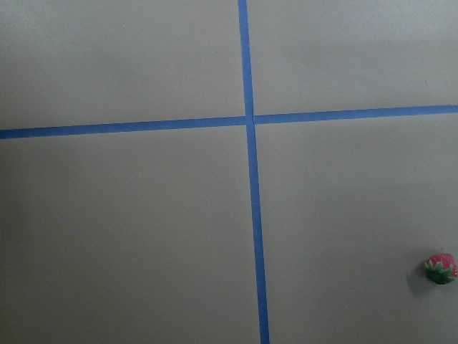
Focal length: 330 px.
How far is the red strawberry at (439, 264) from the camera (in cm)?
33.0
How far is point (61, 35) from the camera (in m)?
0.367
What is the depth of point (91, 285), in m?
0.358
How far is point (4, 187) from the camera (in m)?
0.358
